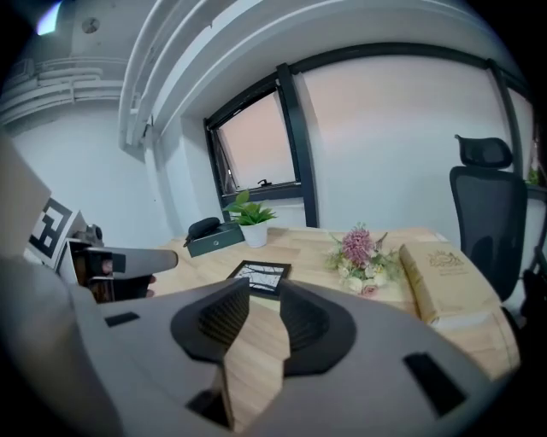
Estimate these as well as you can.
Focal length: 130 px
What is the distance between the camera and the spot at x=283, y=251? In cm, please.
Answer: 42.5
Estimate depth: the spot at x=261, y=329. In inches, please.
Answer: 7.1
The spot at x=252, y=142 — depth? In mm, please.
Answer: 1031
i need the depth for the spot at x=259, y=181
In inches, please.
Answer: 45.6
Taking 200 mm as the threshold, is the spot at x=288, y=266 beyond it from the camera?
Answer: yes
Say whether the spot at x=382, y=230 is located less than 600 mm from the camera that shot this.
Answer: yes
